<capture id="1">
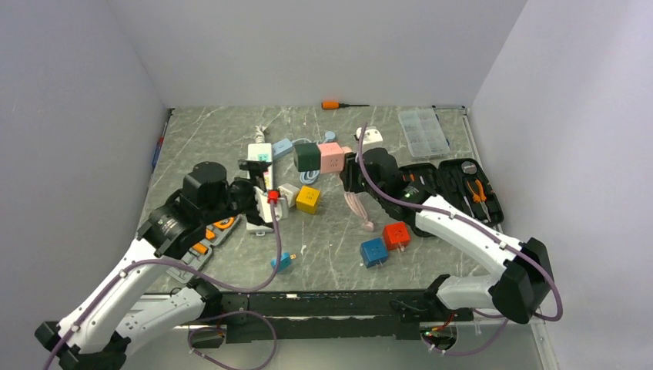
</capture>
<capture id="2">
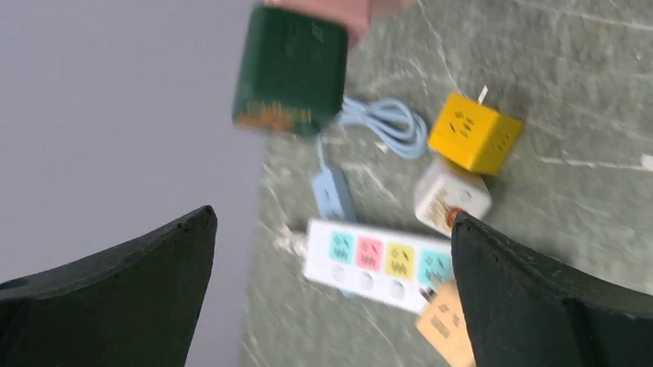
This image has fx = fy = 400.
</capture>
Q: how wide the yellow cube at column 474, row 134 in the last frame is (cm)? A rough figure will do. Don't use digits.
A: eight centimetres
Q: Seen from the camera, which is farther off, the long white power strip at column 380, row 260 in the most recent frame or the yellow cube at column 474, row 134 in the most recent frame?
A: the long white power strip
